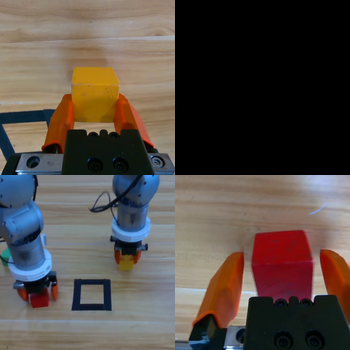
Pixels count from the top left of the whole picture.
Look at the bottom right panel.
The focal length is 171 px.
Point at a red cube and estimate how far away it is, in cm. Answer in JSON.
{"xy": [281, 250], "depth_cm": 11.9}
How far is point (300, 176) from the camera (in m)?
0.12
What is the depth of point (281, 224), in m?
0.14
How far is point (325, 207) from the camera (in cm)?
12.6
